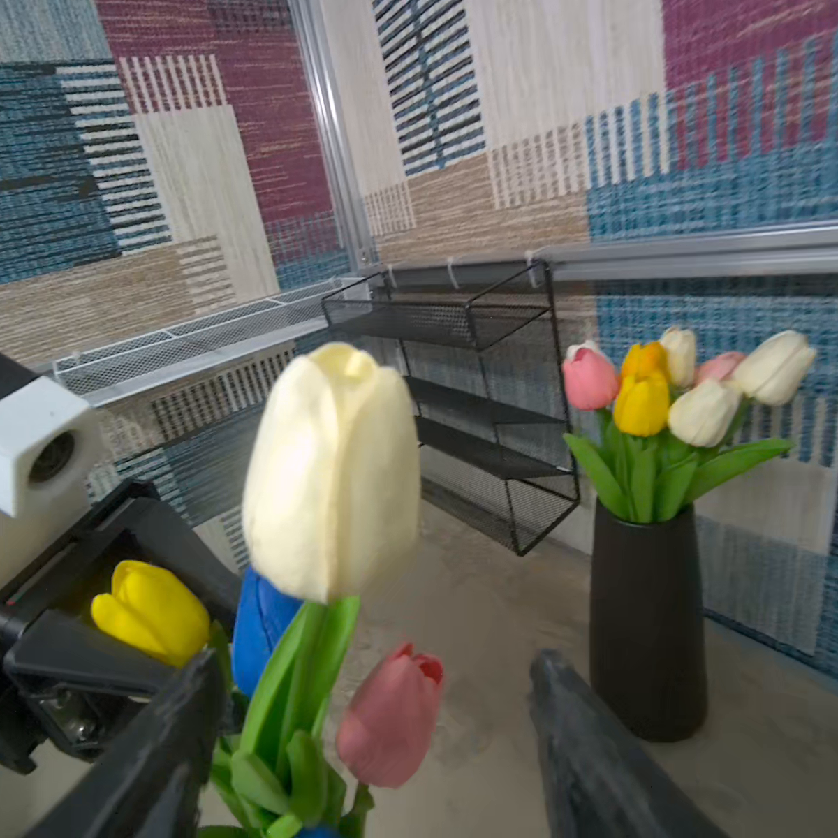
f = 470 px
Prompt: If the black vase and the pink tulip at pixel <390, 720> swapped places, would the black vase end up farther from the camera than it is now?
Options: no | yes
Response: no

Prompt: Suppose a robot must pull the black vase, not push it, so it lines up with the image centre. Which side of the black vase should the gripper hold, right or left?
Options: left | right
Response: left

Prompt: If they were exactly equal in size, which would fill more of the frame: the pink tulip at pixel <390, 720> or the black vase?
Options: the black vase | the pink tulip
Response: the pink tulip

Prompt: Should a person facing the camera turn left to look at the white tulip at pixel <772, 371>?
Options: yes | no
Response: yes

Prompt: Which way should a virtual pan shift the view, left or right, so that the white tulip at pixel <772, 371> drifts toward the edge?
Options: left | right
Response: left

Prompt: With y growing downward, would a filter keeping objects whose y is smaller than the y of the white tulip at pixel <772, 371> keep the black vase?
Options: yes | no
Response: no

